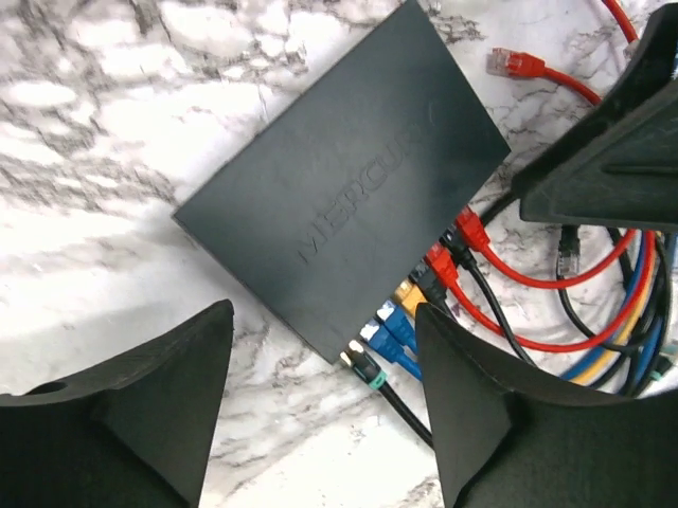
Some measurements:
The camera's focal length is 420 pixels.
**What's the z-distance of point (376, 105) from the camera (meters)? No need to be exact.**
~0.20 m

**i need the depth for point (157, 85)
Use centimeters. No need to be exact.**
~18 cm

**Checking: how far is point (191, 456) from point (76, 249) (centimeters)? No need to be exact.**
~11 cm

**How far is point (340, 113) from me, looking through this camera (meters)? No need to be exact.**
~0.19 m

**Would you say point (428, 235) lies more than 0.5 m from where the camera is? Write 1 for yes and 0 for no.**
0

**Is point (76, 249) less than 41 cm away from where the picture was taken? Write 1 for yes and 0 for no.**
1

